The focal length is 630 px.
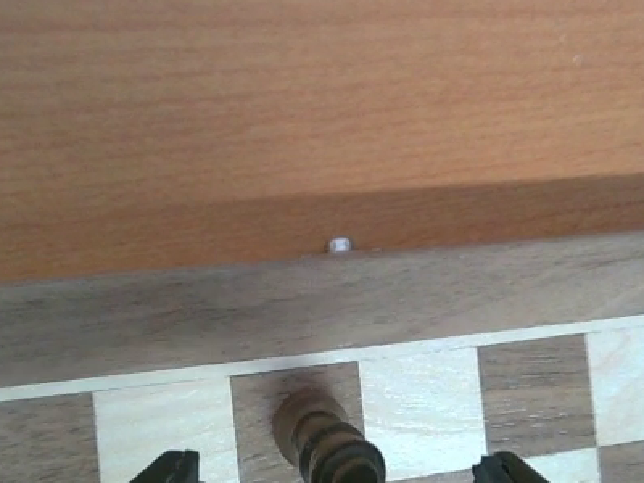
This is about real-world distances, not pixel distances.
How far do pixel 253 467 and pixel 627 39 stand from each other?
0.565 ft

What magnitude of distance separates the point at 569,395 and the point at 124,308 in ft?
0.370

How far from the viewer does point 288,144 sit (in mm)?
178

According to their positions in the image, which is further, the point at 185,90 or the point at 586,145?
the point at 586,145

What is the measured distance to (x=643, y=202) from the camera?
0.197 metres

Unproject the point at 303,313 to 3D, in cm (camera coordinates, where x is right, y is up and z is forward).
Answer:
(-0.4, -1.7, 15.0)

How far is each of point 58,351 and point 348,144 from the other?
94 millimetres

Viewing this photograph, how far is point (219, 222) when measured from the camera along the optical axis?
0.173 meters

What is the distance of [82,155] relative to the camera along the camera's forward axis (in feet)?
0.553

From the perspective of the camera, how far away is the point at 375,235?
18.0 centimetres

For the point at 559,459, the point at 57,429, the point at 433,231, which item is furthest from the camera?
the point at 433,231

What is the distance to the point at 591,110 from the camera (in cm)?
19.6

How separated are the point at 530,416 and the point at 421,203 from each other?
0.216 feet

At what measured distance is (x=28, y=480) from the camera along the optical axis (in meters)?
0.136

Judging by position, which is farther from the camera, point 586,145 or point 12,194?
point 586,145

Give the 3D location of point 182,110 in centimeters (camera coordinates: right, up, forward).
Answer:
(-3.8, 3.6, 17.4)

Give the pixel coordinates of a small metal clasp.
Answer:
(338, 245)

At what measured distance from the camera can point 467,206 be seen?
186 mm
